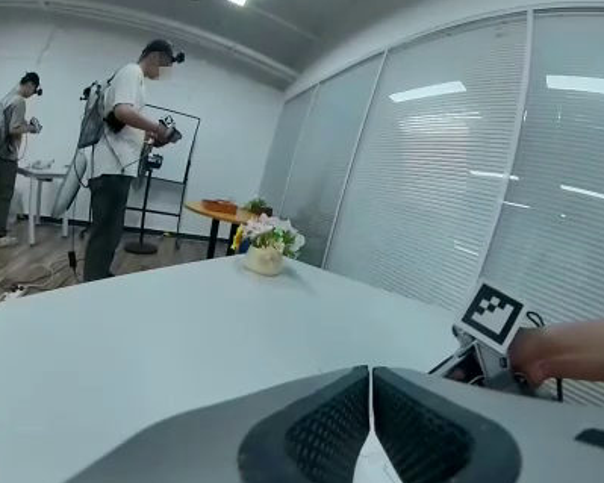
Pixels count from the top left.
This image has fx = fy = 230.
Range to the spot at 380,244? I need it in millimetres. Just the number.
1392
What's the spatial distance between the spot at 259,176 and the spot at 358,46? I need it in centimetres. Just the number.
253.7
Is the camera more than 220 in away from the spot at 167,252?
nope
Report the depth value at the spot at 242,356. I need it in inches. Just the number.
14.8
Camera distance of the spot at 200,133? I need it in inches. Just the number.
135.4
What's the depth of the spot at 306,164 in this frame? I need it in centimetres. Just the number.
249.5
